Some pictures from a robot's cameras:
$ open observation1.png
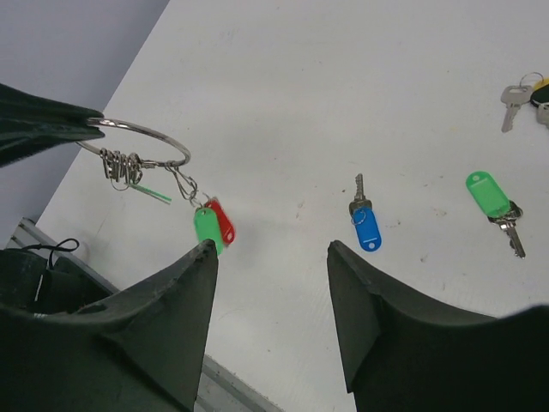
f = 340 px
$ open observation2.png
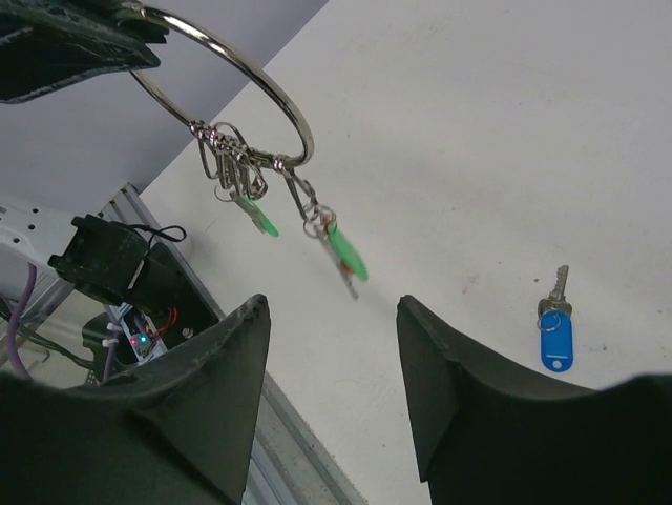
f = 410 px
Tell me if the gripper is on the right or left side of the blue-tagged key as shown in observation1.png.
Left
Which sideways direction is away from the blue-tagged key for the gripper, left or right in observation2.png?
Left
